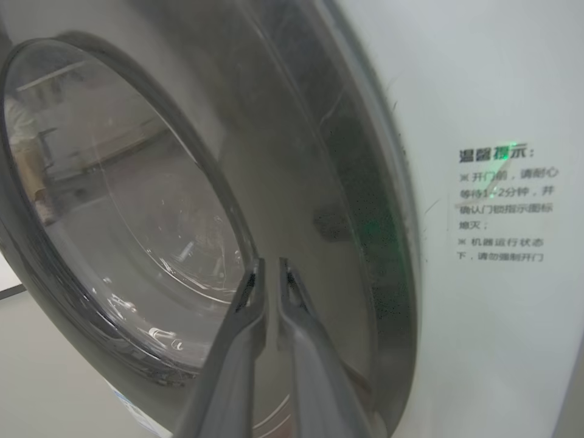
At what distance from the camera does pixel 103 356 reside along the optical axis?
0.957 feet

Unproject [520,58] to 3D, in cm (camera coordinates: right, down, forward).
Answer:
(6.9, -4.9, 9.5)

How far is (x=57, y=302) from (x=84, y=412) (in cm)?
55.2

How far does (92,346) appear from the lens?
11.46 inches

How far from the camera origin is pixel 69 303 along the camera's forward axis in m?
0.291

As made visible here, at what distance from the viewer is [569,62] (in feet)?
0.297

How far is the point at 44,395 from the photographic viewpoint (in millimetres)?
679

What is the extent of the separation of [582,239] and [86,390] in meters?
0.922

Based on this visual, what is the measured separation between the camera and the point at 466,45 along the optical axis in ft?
0.326

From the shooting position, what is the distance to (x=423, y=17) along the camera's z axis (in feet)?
0.329

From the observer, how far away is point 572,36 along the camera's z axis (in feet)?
0.287

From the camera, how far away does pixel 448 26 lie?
9.9 centimetres

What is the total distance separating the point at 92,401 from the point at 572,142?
0.906 meters

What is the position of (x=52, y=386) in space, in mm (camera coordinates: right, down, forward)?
(-613, 432, 687)

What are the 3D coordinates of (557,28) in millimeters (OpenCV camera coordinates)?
(75, -54, 88)
